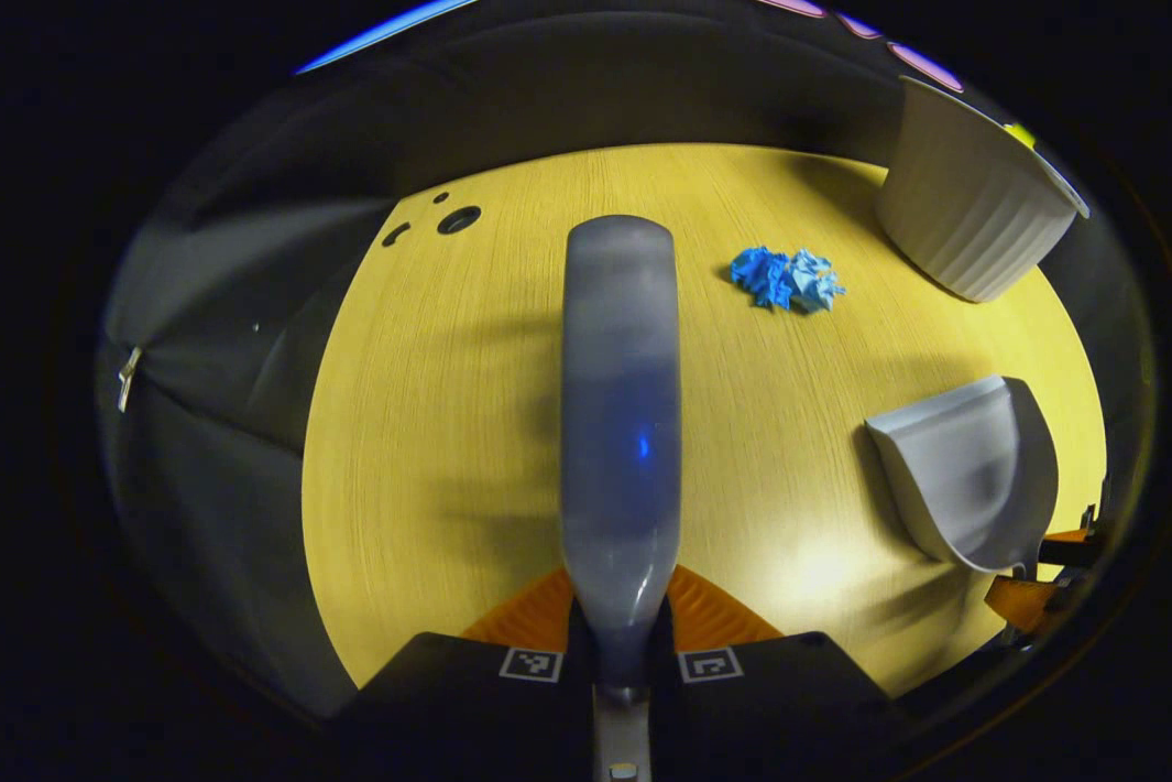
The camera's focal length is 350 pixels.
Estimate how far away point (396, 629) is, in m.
0.174
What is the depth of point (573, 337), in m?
0.117
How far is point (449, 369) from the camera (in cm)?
25.5
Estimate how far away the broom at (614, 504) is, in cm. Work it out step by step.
Actual size ≈ 3.9 cm
Opposite edges: (561, 504), (679, 504)
Apparent size = 679 - 561 = 118 px
Distance = focal length × actual size / apparent size = 350 × 3.9 / 118 = 11.6 cm
